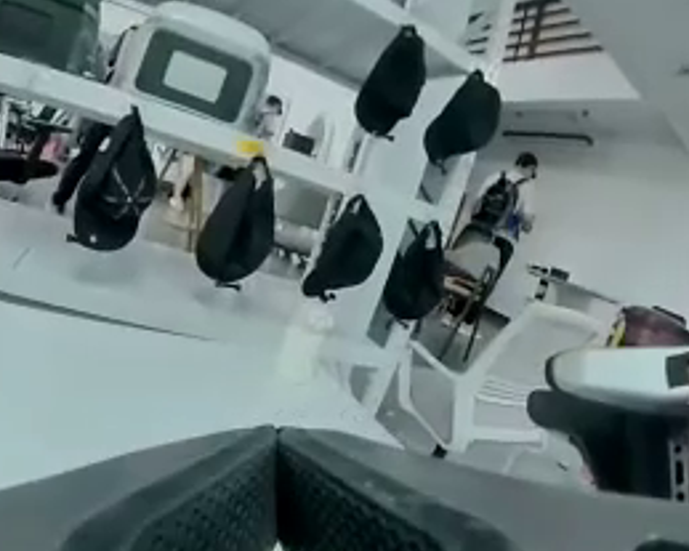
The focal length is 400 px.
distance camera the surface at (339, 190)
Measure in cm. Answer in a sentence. Seen from the camera, the surface at (339, 190) lies at a depth of 89.6 cm.
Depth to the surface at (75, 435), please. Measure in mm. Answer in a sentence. The z-distance from the camera to the surface at (75, 435) is 331 mm.
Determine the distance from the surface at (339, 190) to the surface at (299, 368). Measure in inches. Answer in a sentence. In the real scene, the surface at (339, 190) and the surface at (299, 368) are separated by 16.9 in, point to point.
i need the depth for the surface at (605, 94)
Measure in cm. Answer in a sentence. The surface at (605, 94) appears at a camera distance of 327.4 cm.
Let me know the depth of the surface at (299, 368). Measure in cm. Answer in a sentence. The distance from the camera to the surface at (299, 368) is 64.6 cm.
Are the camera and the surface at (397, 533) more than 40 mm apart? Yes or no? yes
